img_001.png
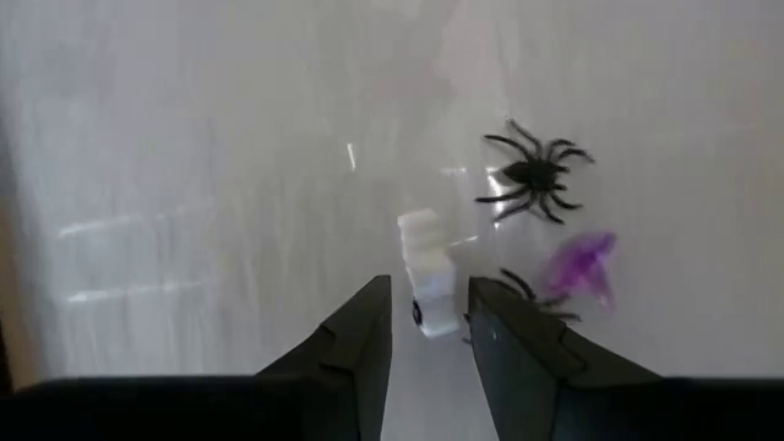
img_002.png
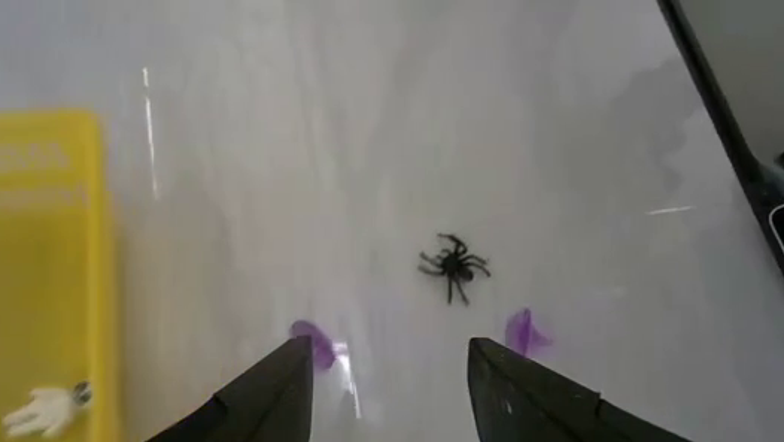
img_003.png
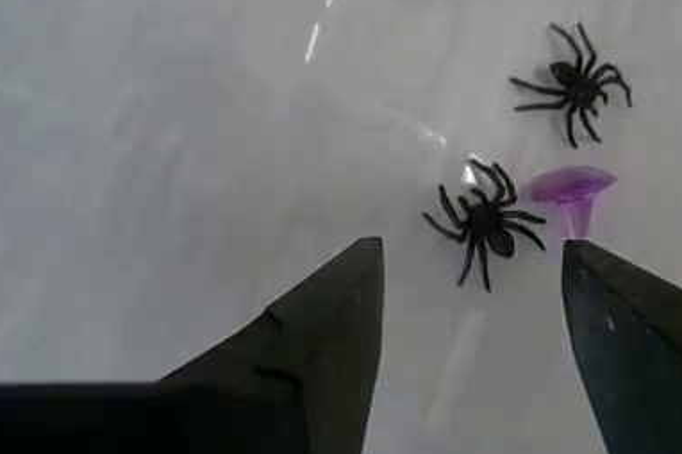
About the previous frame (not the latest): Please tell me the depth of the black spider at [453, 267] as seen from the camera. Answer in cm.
22.9 cm or so.
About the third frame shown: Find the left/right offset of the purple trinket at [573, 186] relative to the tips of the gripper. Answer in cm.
3.1 cm right, more or less.
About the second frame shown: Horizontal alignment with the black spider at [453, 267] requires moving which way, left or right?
Pretty sure it's right.
